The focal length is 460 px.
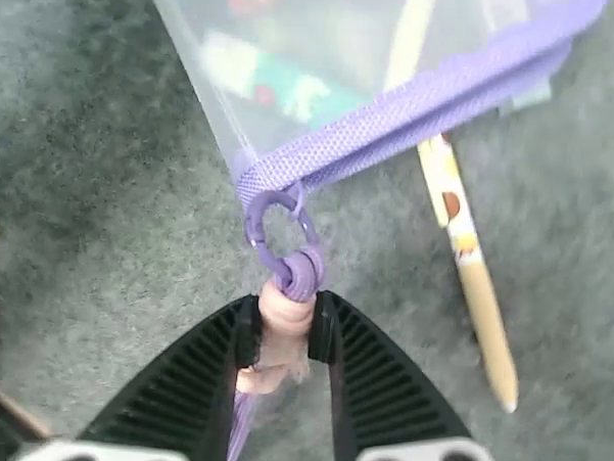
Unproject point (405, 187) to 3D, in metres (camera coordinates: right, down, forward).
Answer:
(0.043, -0.019, 0.200)

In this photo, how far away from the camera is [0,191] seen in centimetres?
20.2

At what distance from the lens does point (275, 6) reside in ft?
0.642

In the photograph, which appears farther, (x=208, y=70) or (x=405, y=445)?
(x=208, y=70)

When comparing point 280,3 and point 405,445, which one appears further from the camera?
point 280,3

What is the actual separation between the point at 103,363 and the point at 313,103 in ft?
0.478

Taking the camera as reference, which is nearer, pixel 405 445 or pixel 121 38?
pixel 405 445

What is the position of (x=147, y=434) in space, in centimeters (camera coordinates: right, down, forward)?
(-2.8, 3.6, 8.1)

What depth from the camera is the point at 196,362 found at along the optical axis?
0.101 metres

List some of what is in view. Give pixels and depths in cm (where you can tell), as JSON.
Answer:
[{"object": "purple ring", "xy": [277, 228]}, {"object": "beige pencil", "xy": [469, 274], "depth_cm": 19.2}]

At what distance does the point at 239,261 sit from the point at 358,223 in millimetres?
54

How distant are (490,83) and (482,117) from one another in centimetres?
2.1

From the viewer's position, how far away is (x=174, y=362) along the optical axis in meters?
0.100

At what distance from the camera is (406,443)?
0.262 ft

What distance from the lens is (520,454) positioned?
204 millimetres

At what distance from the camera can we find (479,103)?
18.3cm

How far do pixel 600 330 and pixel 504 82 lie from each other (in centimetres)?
11.8

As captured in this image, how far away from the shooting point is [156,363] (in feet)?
0.322
